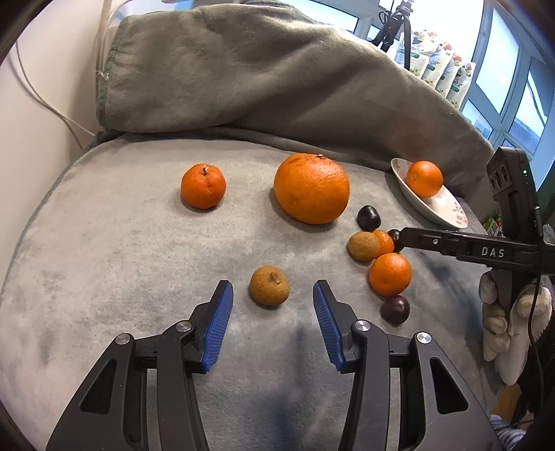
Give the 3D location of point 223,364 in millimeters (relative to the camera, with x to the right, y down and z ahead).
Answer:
(-29, 76, 101)

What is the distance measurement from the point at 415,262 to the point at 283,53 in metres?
0.293

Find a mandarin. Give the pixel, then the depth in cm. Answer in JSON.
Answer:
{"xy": [203, 186], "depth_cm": 16.9}

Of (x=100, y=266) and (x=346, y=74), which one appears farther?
(x=346, y=74)

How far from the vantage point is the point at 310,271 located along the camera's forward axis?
6.43 inches

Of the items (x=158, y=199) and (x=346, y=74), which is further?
(x=346, y=74)

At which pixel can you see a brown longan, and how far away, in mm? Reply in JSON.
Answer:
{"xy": [270, 285], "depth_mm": 128}

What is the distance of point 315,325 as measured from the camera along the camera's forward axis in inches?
5.19

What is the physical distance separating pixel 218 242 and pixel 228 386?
0.105 m

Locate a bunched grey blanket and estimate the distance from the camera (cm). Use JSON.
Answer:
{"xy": [260, 76], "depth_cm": 21.1}

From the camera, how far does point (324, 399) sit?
9.5 centimetres

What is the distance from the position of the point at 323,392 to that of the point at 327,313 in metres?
0.062

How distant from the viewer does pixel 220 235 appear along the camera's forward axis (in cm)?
16.6

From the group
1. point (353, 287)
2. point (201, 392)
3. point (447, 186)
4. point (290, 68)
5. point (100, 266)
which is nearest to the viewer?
point (201, 392)

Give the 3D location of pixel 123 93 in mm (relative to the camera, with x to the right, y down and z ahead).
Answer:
(-186, -170, 173)

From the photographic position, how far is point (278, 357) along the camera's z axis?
11.2 centimetres

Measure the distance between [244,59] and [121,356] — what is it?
0.971ft

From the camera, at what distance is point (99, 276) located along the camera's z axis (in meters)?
0.111

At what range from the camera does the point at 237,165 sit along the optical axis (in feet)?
0.772

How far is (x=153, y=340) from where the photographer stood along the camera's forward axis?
69mm
